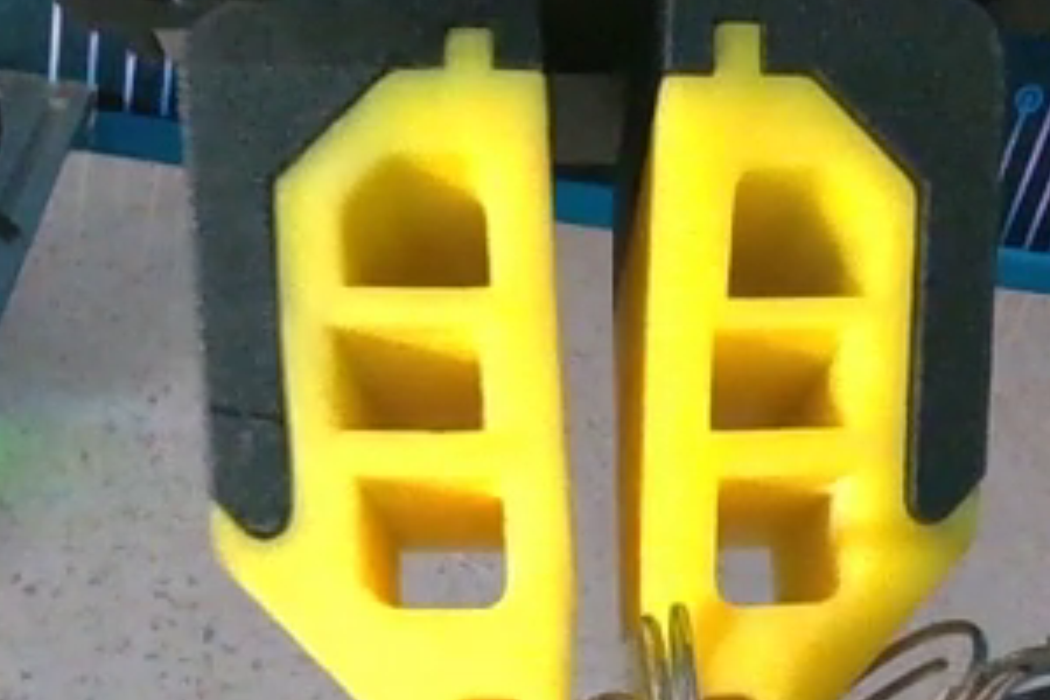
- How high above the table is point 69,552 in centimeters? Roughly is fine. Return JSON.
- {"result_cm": 0}
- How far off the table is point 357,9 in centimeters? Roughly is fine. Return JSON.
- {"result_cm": 26}
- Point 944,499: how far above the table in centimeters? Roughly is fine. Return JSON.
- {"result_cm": 24}
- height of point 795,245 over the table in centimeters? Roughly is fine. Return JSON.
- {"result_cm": 25}
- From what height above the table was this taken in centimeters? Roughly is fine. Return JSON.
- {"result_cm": 30}
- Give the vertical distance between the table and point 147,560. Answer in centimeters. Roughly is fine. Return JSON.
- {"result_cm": 0}
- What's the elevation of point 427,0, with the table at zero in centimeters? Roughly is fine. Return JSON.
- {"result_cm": 26}
